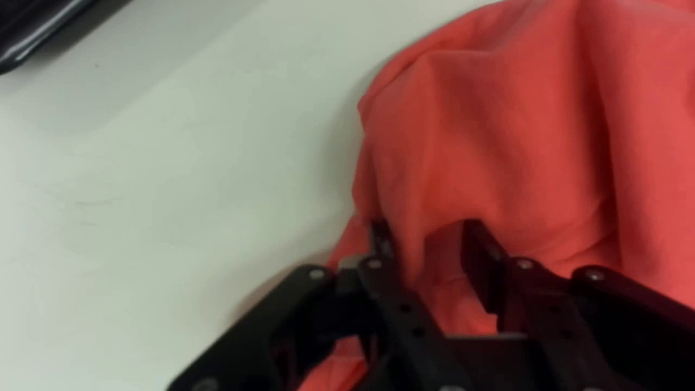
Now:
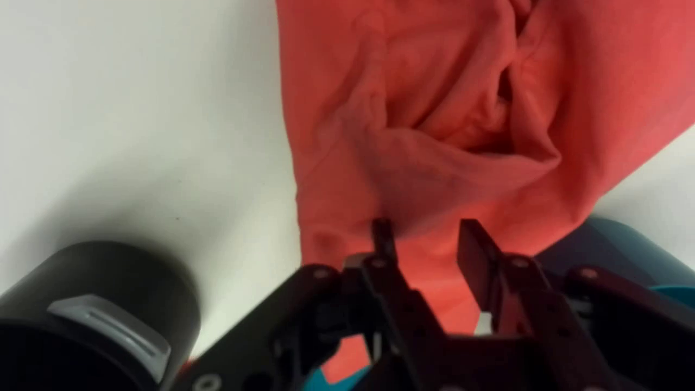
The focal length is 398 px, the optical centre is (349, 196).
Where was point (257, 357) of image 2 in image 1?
on the gripper
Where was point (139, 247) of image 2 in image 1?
out of view
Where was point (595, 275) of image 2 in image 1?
on the gripper
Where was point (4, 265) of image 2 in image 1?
out of view
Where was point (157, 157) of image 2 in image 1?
out of view
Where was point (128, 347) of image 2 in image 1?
out of view
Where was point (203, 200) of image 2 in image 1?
out of view
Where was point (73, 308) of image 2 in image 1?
out of view
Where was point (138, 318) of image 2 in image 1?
out of view
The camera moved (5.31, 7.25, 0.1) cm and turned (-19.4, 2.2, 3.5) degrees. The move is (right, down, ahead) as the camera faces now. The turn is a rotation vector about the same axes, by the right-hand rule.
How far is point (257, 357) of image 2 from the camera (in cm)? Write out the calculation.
In image 1: it moves with the camera, so can't triangulate
Depth by eye ≈ 8.8 cm
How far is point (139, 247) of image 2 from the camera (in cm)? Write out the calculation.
In image 1: out of view, so can't triangulate
Depth by eye ≈ 26.0 cm
